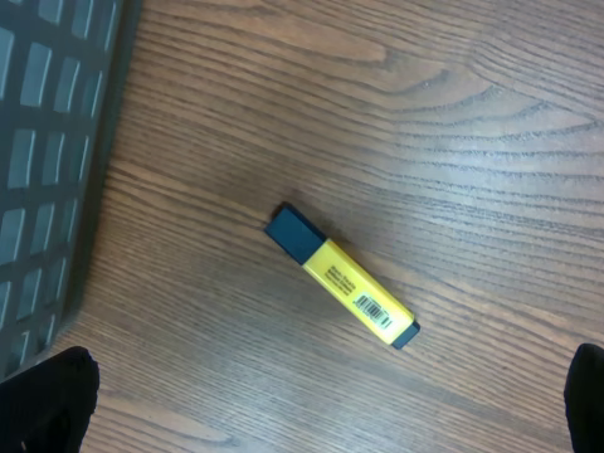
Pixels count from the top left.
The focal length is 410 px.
Please report the distance between the lens and the spot at pixel (x=91, y=57). 20.9cm
What's the z-distance of the spot at pixel (x=234, y=297) from the camera? 27.9cm
What's the depth to the spot at pixel (x=188, y=92)? 26.5cm
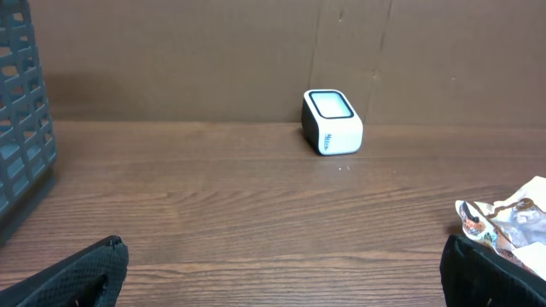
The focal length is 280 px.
Please report the distance between the lens and the spot at pixel (x=402, y=57). 59.1cm
What's the z-distance of the spot at pixel (x=162, y=113) from the camera? 60.5cm
What's the depth to the spot at pixel (x=349, y=262)? 30.5cm
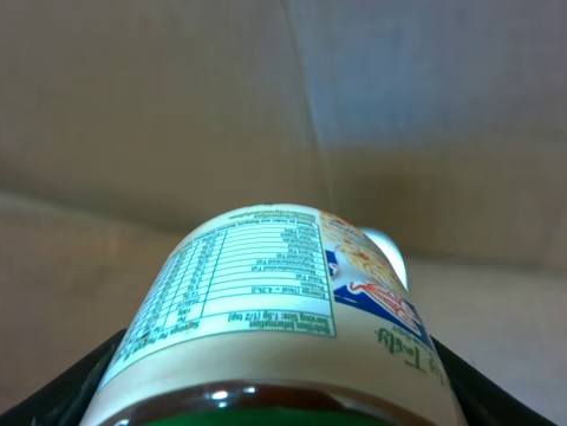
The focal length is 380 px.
Please report the distance between the lens and the spot at pixel (x=534, y=391). 23.6cm
What's the z-distance of the spot at pixel (x=234, y=60) from the camera? 20.4cm
What's the depth to the spot at pixel (x=1, y=286)? 40.4cm
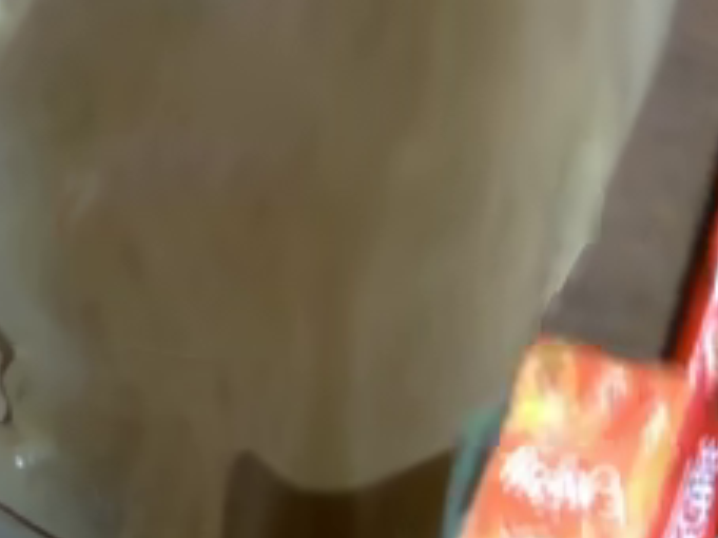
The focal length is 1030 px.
Please report the distance between the lens and the spot at pixel (x=602, y=365). 26.6cm
What's the z-distance of the spot at pixel (x=314, y=457) from the camera? 6.6cm
What's the depth to the spot at pixel (x=567, y=526)? 26.7cm
